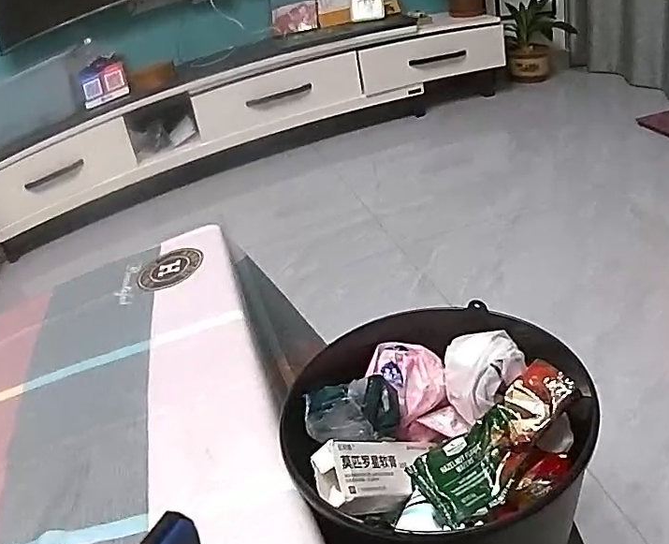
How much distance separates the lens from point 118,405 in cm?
47.6

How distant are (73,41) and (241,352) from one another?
76.68 inches

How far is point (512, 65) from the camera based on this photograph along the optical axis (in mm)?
2325

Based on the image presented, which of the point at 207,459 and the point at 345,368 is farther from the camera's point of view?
the point at 345,368

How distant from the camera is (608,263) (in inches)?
46.54

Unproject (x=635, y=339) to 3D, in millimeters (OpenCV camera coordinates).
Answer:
(561, 117, 970)

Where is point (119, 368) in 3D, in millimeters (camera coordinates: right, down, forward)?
(-208, 85, 520)

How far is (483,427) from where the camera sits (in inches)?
15.48

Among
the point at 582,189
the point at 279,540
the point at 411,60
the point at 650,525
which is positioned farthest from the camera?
the point at 411,60

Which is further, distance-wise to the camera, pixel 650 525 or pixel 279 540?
pixel 650 525

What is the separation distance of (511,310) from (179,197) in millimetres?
1317

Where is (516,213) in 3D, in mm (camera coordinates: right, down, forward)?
(461, -156, 1432)

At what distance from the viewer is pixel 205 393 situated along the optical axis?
46.4 centimetres

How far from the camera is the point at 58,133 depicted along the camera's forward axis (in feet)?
5.867

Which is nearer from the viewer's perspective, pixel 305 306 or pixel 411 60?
pixel 305 306

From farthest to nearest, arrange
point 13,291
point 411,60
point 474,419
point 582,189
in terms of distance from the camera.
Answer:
1. point 411,60
2. point 13,291
3. point 582,189
4. point 474,419

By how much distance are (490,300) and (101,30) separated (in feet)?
5.751

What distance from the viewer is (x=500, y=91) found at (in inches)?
90.95

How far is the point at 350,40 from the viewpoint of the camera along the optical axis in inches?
77.19

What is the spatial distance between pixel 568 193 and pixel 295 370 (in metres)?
1.024

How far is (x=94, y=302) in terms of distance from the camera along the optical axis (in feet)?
2.093

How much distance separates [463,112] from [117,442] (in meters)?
1.978

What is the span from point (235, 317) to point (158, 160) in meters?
1.575
